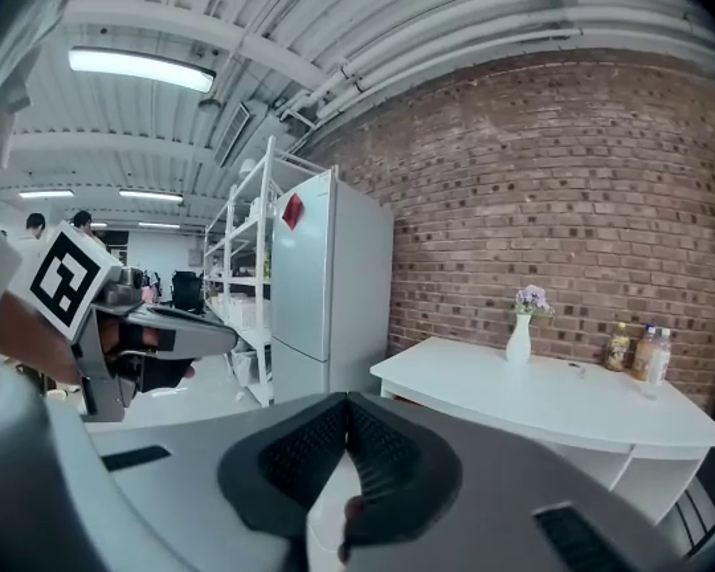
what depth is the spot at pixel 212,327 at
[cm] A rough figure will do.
around 16 centimeters
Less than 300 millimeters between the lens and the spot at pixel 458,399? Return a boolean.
false
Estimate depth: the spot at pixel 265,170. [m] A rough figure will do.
around 1.16 meters
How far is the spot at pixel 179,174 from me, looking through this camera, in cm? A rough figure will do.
around 281 centimeters
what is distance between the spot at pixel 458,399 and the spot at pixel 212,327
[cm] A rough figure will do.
around 58 centimeters
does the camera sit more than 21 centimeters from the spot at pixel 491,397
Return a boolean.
true
